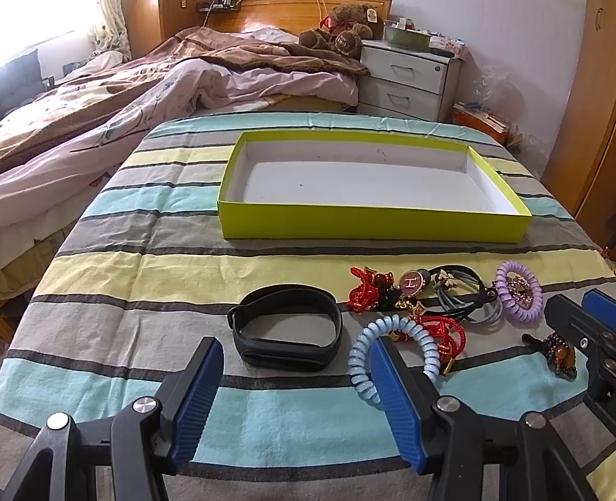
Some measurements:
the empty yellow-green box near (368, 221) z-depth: 23.5 cm
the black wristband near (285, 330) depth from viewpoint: 18.6 cm
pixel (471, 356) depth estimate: 17.3 cm
